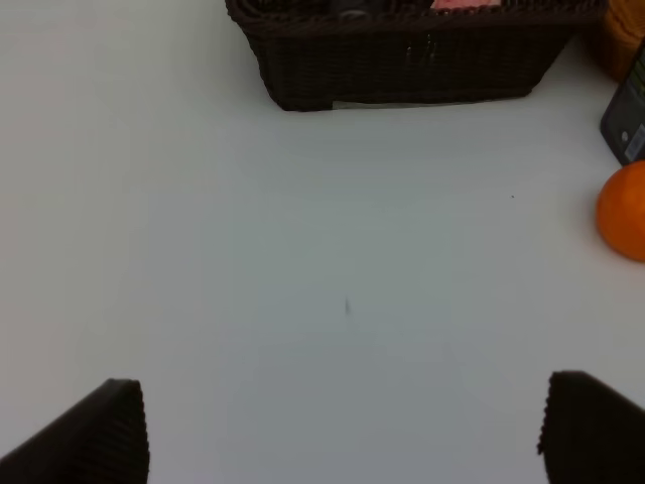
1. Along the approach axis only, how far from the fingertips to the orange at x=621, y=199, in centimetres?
That'd be 32.1 centimetres.
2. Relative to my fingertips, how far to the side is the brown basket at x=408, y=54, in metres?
0.064 metres right or so.
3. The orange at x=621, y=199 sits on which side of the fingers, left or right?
Pretty sure it's right.
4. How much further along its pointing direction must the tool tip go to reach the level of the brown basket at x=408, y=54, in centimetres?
Around 41.2 centimetres forward.
